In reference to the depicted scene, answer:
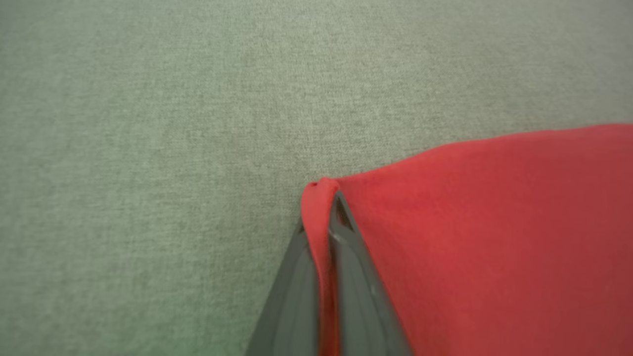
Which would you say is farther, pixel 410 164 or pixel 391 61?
pixel 391 61

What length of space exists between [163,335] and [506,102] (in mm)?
183

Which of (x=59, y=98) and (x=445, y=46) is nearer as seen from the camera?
(x=59, y=98)

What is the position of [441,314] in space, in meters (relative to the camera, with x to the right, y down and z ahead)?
(0.044, 0.044, 0.081)

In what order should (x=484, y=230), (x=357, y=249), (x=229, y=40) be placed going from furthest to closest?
(x=229, y=40) → (x=484, y=230) → (x=357, y=249)

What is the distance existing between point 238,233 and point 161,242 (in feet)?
0.089

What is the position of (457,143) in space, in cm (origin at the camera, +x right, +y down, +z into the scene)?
(6.5, -2.0, 10.8)

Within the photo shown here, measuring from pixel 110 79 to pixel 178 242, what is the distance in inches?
3.58

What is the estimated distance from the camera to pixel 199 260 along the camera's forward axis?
3.25 inches

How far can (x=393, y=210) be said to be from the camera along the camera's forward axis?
0.307 ft

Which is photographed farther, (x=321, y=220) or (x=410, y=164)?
(x=410, y=164)

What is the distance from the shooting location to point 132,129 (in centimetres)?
10.0

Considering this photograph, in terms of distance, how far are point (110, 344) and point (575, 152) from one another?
209 mm

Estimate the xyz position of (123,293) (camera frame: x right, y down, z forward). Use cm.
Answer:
(-6.5, 3.6, 7.7)

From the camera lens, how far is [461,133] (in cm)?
11.1

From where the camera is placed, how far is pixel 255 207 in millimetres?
90

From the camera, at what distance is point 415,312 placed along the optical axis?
0.081 metres

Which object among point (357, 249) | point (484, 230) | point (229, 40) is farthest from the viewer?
point (229, 40)

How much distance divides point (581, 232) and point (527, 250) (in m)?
0.030

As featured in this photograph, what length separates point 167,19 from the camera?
12.9 cm

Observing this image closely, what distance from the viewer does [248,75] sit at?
0.377 feet

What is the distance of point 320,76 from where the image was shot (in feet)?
0.388

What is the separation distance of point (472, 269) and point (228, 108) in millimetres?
120
